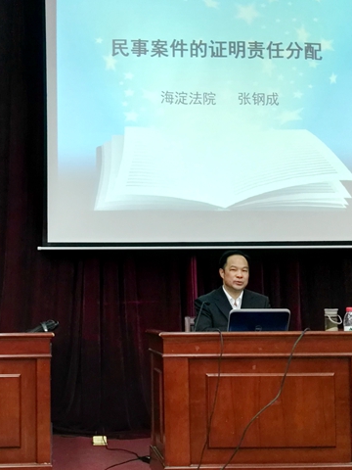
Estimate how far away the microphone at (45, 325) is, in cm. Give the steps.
Edges: (27, 331), (54, 330)
Actual size parallel to the image plane ≈ 15.7 cm
Size in pixels = √((54 - 27)² + (331 - 330)²) = 27 px
Focal length ≈ 510 px
Depth = focal length × actual size / size in pixels = 510 × 15.7 / 27 = 296.6 cm
